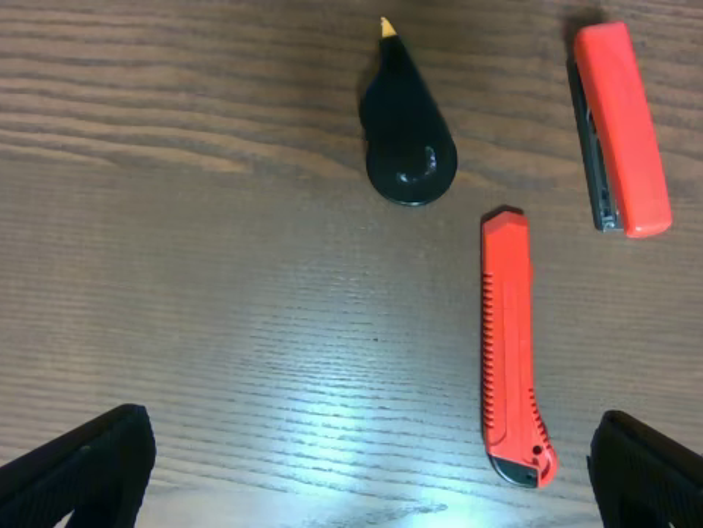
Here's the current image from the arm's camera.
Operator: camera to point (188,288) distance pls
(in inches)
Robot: 10.7 in.
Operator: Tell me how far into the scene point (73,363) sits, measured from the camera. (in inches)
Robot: 10.9 in.
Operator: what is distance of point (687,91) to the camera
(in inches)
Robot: 9.7 in.
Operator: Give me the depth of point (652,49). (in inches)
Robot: 9.7 in.
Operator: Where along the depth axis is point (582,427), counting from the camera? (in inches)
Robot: 10.3 in.
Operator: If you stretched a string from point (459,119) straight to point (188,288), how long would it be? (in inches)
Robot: 6.9 in.
